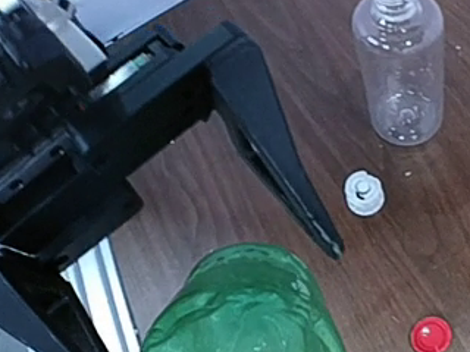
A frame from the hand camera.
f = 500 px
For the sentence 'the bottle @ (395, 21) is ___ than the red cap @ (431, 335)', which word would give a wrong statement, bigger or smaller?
Smaller.
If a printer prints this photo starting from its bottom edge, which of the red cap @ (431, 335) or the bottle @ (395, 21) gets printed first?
The red cap.
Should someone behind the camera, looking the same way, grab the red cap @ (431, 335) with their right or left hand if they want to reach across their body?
Left.
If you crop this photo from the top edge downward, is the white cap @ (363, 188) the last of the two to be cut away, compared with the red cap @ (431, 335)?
No.
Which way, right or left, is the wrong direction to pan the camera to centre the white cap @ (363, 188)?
Left.
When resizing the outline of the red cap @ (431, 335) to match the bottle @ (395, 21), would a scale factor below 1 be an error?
Yes.
